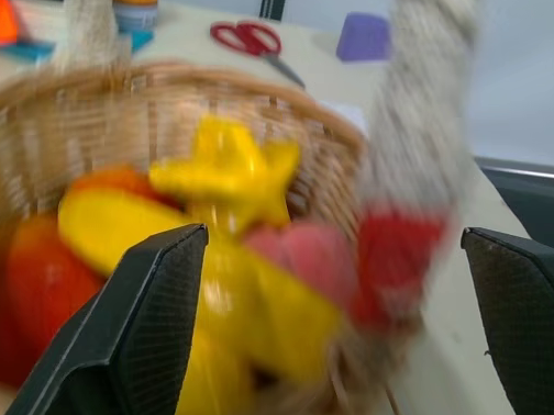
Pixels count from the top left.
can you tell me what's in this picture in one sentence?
a blurry close-up of a woven container holding colorful fruit-like items on a pale table, with a few other things behind it and dark gripper fingers at the edges.
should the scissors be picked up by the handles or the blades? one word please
handles
Range to the yellow star-shaped fruit at column 230, row 168? Use centimetres. Return JSON.
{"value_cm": 20.8}
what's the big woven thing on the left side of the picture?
a wicker basket
Could you estimate how far the spot at column 231, row 391 is from the camera? Use centimetres. Return JSON.
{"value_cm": 14.0}
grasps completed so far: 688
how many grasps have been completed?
688 grasps
Quick one: depth of the spot at column 57, row 190? Use centimetres. Return JSON.
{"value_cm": 22.7}
